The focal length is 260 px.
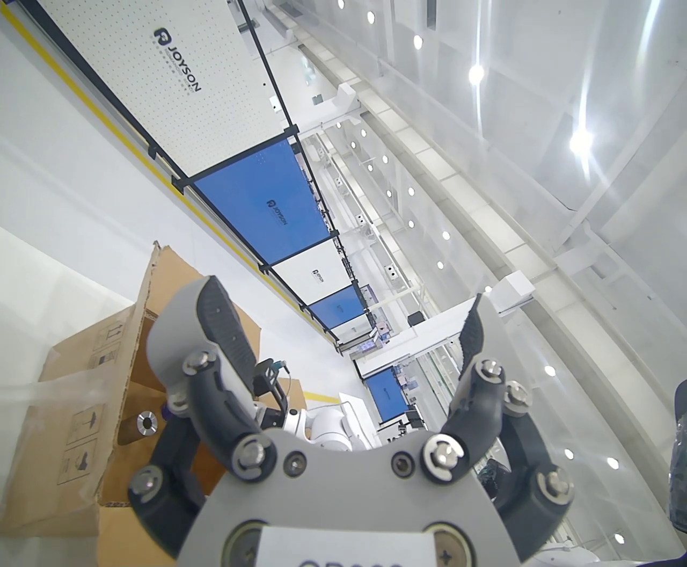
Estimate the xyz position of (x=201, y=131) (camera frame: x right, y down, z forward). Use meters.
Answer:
(-1.180, -1.213, 1.975)

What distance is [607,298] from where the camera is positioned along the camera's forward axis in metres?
4.410

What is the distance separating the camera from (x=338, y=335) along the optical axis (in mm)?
6085

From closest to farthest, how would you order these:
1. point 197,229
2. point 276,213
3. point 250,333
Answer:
point 250,333 < point 197,229 < point 276,213

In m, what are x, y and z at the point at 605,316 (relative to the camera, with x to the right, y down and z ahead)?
(4.638, 0.596, 4.362)

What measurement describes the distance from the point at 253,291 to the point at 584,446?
730.8cm

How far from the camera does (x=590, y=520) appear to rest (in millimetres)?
4776

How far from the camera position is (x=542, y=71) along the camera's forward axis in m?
3.515

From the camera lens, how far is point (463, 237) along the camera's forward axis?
251.01 inches

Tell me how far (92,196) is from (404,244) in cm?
781.6

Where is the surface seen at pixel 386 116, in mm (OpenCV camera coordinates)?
(1098, -4925, 7398)

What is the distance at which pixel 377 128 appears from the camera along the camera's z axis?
26.342ft

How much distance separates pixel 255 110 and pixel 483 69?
184.04 inches

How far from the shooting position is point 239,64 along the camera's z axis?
5.658ft

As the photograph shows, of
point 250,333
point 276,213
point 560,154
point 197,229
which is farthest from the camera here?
point 560,154

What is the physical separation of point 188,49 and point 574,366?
7.389 metres

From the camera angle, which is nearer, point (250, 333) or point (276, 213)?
point (250, 333)

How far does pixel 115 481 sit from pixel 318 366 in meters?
3.789

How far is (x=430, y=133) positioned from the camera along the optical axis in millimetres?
6658

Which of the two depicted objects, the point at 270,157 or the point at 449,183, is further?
the point at 449,183

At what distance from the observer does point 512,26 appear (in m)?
3.510

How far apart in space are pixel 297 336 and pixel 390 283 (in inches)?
185.51
